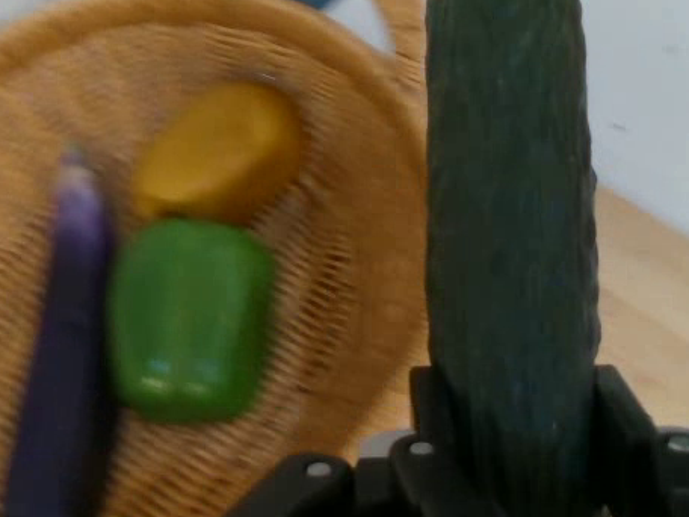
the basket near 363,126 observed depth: 16 in
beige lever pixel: beige lever not found
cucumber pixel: 506,171
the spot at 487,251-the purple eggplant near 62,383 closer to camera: the spot at 487,251
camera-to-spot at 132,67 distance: 17 in
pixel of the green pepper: 189,321
